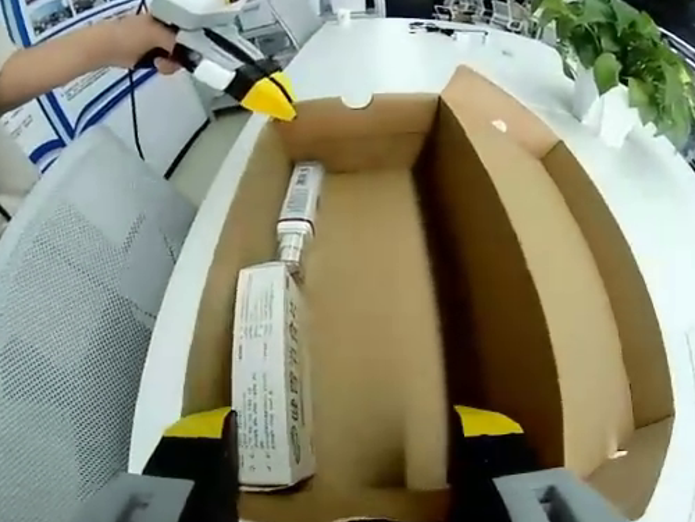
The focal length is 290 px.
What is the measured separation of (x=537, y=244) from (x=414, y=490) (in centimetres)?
14.8

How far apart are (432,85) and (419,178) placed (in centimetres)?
30.0

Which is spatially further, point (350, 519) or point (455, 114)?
point (455, 114)

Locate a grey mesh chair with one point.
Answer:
[50,373]

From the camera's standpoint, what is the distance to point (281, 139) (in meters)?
0.25

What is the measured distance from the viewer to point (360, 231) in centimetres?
25.0

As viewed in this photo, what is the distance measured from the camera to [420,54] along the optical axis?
0.59 m

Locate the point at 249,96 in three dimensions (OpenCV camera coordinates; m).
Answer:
(-0.080, -0.139, 0.207)

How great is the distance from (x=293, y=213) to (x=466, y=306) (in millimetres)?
149

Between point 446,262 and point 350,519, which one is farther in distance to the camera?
point 446,262

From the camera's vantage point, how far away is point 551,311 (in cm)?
10.6

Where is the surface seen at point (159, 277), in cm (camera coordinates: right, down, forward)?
(-20.0, 1.4, 26.4)

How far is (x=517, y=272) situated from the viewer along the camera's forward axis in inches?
5.01

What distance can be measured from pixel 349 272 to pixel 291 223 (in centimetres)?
6.0

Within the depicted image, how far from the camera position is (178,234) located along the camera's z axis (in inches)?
11.23

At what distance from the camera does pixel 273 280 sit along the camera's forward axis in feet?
0.51

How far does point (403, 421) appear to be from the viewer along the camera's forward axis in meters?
0.16

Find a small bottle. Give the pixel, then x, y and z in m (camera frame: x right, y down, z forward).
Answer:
[298,206], at (-0.040, -0.045, 0.236)

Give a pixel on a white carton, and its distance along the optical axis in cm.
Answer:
[270, 380], 12.3 cm
